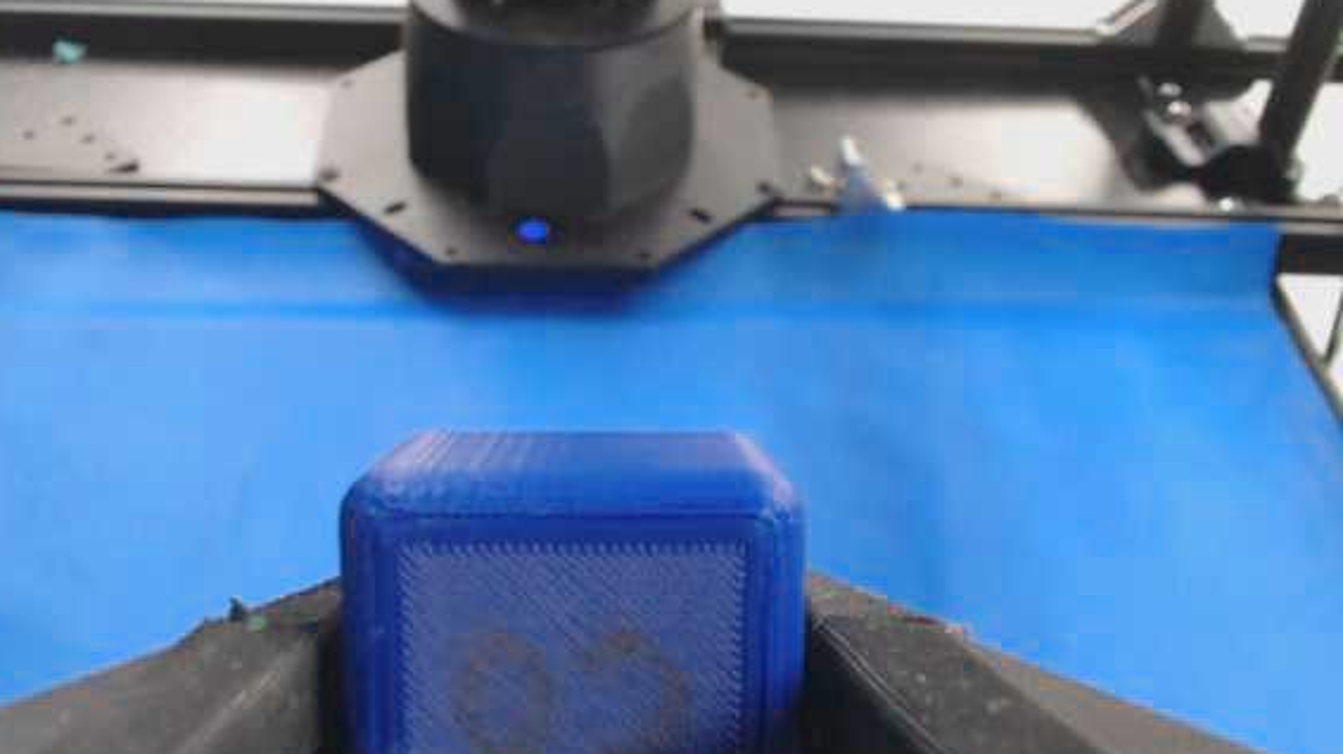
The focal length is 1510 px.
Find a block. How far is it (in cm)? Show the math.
Position in the image: (570, 667)
Opposite edges: (342, 665), (803, 665)
Span in pixels = 803 − 342 = 461 px
Real span ≈ 4.2 cm
Depth = focal length × real span / span in pixels = 1510 × 4.2 / 461 = 13.8 cm
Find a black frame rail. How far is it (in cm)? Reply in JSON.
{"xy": [1014, 169], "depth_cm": 66.1}
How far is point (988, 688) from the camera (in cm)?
11.7
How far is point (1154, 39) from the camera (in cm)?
71.2
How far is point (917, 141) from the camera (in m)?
0.674
